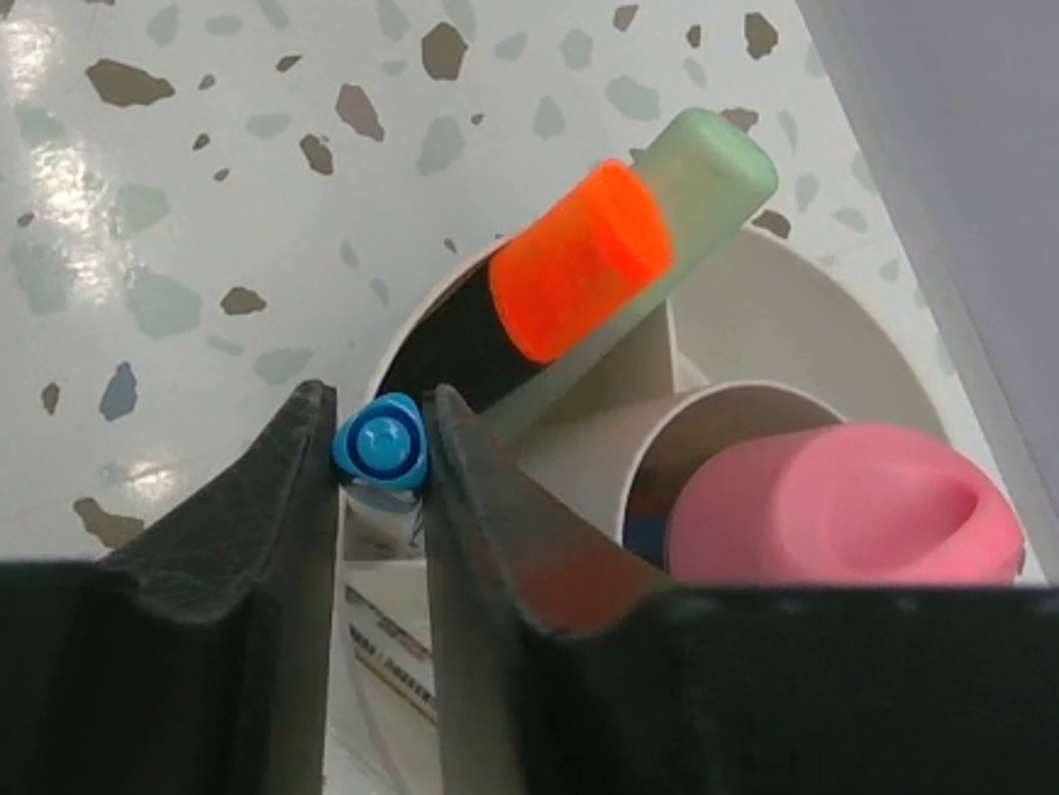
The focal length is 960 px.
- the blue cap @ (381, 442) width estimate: 0.5 in
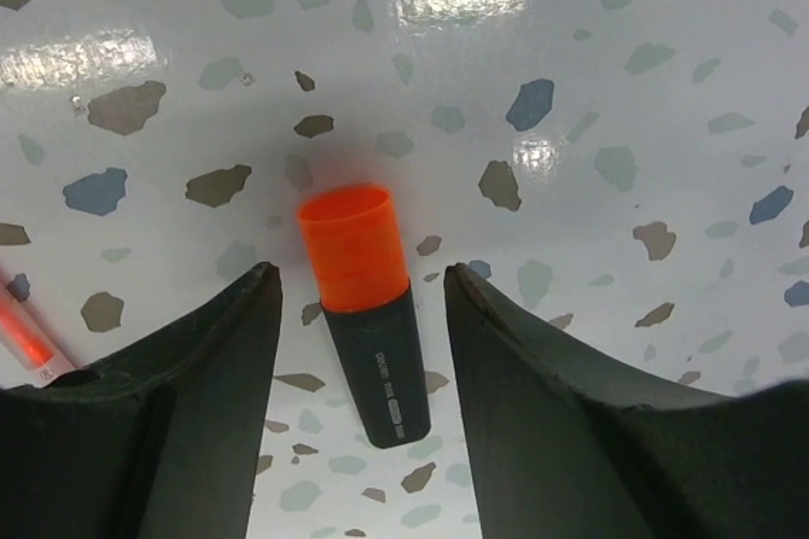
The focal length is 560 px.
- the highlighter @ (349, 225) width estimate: 1.0 in
